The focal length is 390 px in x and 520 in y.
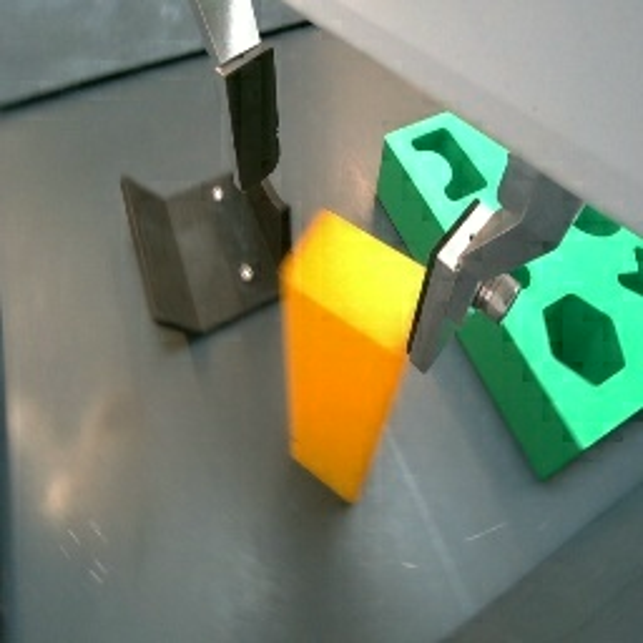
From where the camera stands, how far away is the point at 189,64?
1.510 ft

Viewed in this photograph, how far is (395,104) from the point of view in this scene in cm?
43.7

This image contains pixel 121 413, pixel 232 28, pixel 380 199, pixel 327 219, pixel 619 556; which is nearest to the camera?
pixel 232 28

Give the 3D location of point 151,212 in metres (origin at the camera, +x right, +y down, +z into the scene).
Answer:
(-0.137, -0.069, 0.331)

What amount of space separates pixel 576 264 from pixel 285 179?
0.25m

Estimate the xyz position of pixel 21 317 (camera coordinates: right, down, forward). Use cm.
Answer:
(-23.5, -0.2, 31.1)

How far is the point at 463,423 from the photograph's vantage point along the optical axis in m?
0.28

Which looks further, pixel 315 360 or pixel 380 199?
pixel 380 199

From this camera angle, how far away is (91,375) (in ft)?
0.96

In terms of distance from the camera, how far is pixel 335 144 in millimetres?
406

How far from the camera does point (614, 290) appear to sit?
0.27 metres

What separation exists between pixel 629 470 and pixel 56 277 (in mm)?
453

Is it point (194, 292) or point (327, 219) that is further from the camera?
point (194, 292)

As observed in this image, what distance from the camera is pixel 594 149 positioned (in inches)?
2.47

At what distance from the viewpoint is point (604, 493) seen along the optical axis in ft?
0.86

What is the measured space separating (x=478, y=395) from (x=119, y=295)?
291 mm

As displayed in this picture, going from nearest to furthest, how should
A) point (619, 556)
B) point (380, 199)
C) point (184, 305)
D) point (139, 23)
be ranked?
point (619, 556), point (184, 305), point (380, 199), point (139, 23)

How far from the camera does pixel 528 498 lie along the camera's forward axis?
26.1 centimetres

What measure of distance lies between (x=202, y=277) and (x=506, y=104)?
0.931 feet

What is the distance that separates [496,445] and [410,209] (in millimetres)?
154

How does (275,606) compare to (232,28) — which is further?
(275,606)

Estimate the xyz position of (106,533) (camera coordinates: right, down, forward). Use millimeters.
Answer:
(-131, 101, 246)

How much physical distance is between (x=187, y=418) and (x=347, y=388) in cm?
15.9
